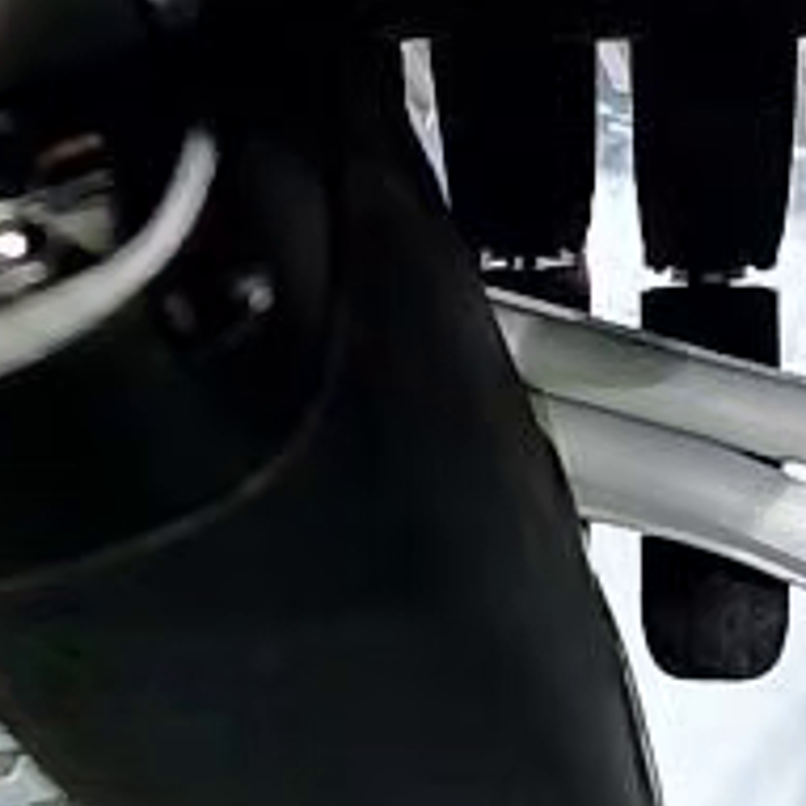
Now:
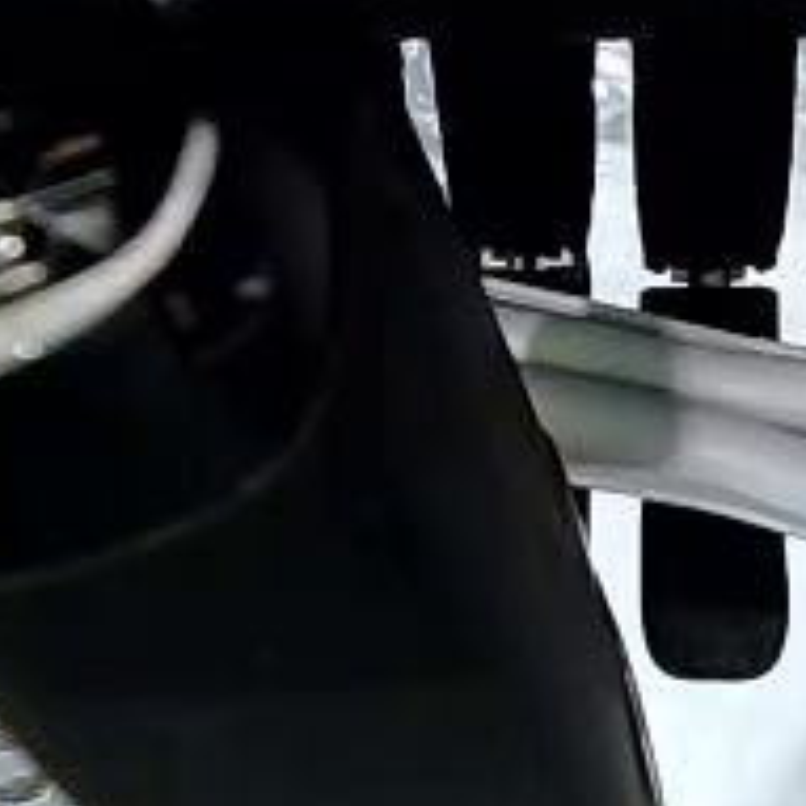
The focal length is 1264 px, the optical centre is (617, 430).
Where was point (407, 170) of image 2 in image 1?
on the gripper
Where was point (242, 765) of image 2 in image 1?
on the gripper
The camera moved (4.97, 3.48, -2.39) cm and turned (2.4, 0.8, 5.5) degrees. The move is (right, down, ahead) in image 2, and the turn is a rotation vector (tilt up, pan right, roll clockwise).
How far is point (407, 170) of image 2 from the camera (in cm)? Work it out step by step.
Same point in image 1: it moves with the camera, so can't triangulate
Estimated depth ≈ 6.7 cm
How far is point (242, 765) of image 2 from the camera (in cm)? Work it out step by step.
Same point in image 1: it moves with the camera, so can't triangulate
Estimated depth ≈ 7.2 cm
